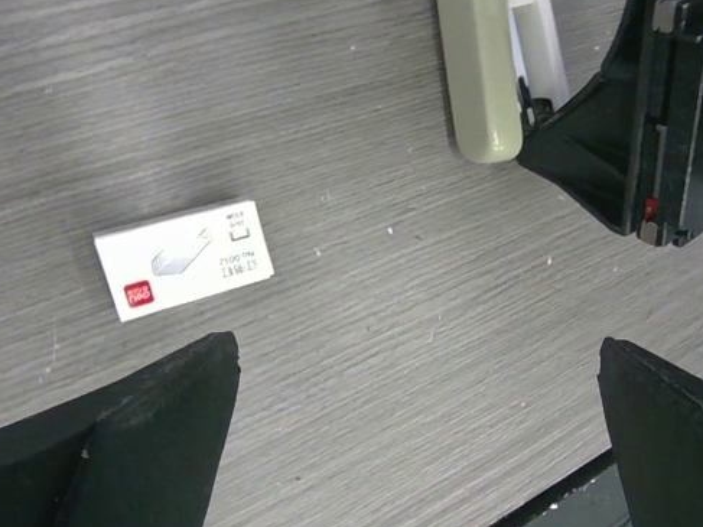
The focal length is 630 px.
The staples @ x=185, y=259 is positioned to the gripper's left.
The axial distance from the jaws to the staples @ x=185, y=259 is 0.064 meters.
